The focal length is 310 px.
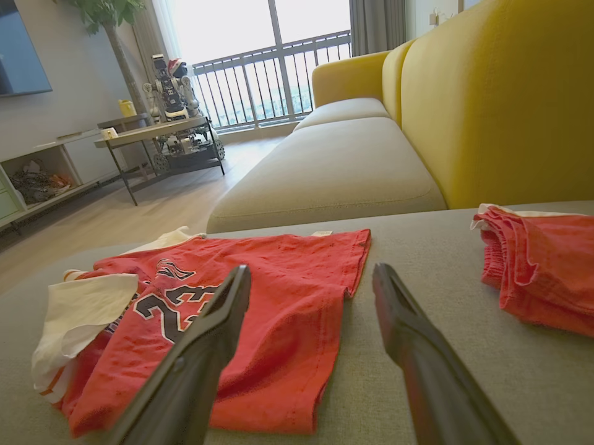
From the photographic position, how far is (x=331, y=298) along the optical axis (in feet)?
0.84

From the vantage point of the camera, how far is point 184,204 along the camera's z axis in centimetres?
201.9

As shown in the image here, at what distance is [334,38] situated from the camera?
3.28m

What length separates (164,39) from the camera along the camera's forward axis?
3484 millimetres

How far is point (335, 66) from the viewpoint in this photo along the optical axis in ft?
8.32

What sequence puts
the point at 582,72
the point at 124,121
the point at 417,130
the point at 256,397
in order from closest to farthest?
the point at 256,397 → the point at 582,72 → the point at 417,130 → the point at 124,121

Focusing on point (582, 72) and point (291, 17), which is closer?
point (582, 72)

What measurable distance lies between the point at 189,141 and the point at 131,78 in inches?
37.30

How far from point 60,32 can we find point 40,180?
1.38 metres

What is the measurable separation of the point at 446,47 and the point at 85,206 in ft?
9.07

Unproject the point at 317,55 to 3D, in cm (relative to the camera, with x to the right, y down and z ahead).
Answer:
(22.9, -186.3, 342.5)

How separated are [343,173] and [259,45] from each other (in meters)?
3.38

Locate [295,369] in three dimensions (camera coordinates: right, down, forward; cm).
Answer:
(-0.1, 11.3, 23.7)

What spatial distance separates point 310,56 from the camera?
3444 millimetres

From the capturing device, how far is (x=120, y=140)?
6.692 feet

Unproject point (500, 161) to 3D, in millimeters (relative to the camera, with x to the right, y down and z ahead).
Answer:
(359, -108, 531)

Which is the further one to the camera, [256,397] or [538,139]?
[538,139]

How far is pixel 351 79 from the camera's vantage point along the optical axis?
98.99 inches

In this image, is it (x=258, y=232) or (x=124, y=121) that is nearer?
(x=258, y=232)

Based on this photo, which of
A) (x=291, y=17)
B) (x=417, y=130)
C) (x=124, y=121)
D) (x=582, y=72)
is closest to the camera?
(x=582, y=72)

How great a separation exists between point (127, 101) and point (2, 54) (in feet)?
3.08

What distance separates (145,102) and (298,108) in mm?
1689

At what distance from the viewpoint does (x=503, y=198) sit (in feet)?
1.82
